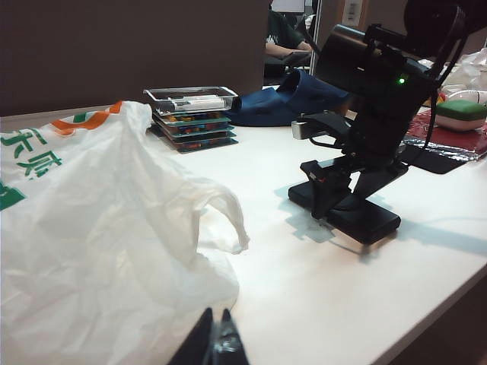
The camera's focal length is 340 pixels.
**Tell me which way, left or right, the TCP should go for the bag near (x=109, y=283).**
Left

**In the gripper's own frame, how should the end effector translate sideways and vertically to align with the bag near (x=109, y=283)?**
Left by 9.2 centimetres, down by 10.2 centimetres

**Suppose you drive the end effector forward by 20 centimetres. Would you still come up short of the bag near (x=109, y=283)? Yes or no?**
No

